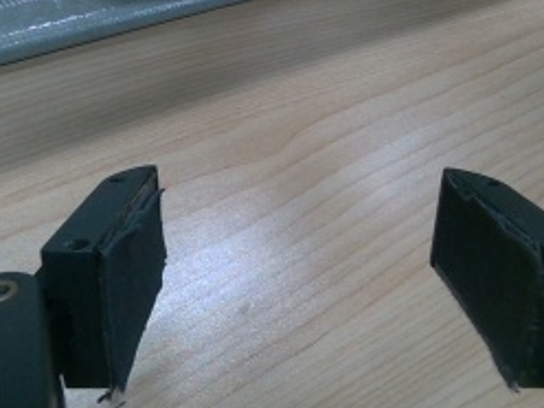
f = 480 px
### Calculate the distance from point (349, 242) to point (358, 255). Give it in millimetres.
about 6 millimetres

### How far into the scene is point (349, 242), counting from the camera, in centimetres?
about 17.3 centimetres

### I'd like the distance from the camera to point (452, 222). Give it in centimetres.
about 10.2 centimetres

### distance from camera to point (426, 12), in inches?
about 9.7 inches

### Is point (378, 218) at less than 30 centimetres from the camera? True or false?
true

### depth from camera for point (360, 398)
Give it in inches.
about 5.8 inches

